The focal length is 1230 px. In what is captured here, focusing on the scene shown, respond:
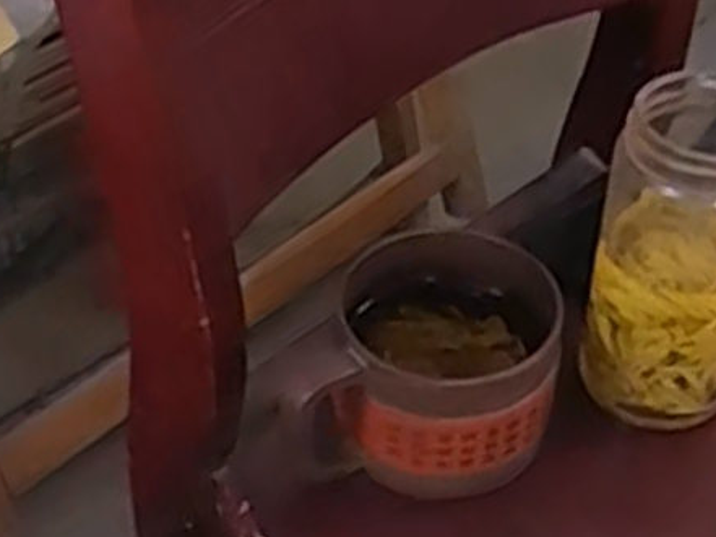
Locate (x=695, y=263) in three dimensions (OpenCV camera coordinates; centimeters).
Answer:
(14.4, -0.2, 53.1)

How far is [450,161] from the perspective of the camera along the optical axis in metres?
1.096

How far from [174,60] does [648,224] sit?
0.233 metres

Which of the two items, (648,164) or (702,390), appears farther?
(702,390)

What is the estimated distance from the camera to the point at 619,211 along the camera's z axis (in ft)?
1.752

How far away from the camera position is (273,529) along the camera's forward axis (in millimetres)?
549

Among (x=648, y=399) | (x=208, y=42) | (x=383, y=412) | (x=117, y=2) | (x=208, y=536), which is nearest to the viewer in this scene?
(x=117, y=2)

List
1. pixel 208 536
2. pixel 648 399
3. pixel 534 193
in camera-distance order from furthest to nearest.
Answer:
1. pixel 534 193
2. pixel 208 536
3. pixel 648 399

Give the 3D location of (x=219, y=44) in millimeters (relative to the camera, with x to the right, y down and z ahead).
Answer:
(-52, -85, 463)

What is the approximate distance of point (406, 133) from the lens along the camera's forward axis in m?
1.119

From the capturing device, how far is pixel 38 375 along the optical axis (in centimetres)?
106.2

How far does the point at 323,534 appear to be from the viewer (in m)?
0.552

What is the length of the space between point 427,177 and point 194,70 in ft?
2.130

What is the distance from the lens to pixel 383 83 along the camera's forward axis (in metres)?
0.554

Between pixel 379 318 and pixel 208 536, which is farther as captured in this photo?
pixel 208 536

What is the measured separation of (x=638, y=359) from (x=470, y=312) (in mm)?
79

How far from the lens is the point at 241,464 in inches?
21.92

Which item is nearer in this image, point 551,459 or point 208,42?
point 208,42

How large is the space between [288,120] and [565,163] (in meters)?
0.281

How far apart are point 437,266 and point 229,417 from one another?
0.383 feet

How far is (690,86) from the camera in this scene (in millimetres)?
503

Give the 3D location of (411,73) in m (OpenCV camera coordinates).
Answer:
(0.024, -0.089, 0.563)
